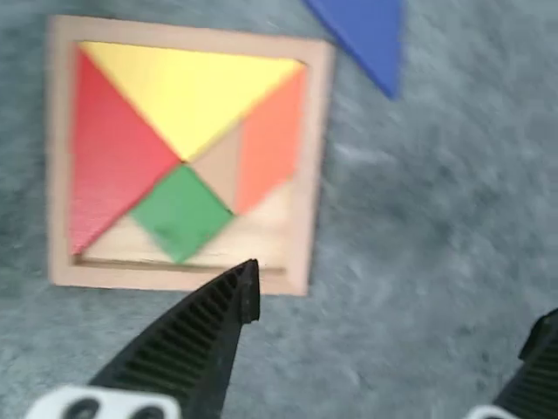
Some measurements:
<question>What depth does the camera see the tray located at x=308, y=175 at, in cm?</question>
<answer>About 19.2 centimetres from the camera.</answer>
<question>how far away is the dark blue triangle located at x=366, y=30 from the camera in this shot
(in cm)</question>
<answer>Looks like 18.7 centimetres.</answer>
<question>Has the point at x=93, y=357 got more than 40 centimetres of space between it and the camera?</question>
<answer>No</answer>
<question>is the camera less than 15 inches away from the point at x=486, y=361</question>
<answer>Yes</answer>
